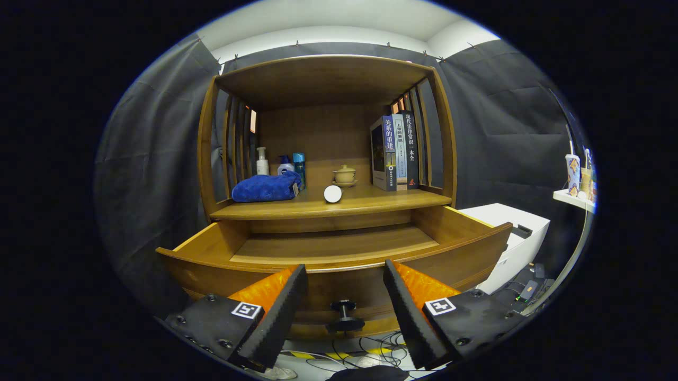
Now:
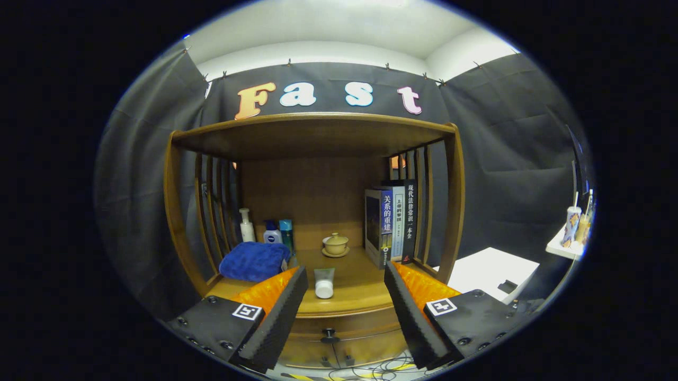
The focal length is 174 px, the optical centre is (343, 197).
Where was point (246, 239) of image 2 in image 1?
[260, 173]
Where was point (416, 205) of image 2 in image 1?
[415, 131]
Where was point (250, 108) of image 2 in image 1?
hidden
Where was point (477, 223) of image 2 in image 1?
[484, 183]
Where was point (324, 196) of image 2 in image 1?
[334, 136]
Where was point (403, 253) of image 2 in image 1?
[408, 175]
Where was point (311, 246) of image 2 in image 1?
[322, 182]
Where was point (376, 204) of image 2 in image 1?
[379, 131]
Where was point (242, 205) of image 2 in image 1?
[259, 146]
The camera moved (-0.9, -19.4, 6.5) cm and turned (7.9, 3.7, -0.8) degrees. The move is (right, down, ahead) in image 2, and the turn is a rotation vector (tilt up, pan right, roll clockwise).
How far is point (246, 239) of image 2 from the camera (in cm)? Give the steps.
In image 1: (260, 173)
Lens distortion: too large to triangulate
Estimated depth ≈ 53.8 cm
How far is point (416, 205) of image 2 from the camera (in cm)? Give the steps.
In image 1: (415, 131)
Lens distortion: too large to triangulate
Estimated depth ≈ 47.1 cm
